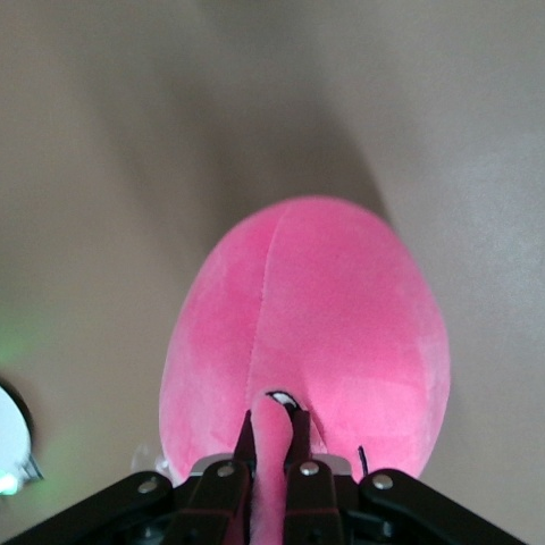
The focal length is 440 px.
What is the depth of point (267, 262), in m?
0.200
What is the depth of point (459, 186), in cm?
35.4
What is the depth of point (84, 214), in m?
0.447
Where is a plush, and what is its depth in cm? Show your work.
Position in the image: (310, 305)
Endpoints: (160, 429), (433, 297)
Apparent span = √((433 - 160)² + (429 - 297)²) = 303 px
Actual span ≈ 14.1 cm
Depth = focal length · actual span / apparent span = 440 · 14.1 / 303 = 20.5 cm
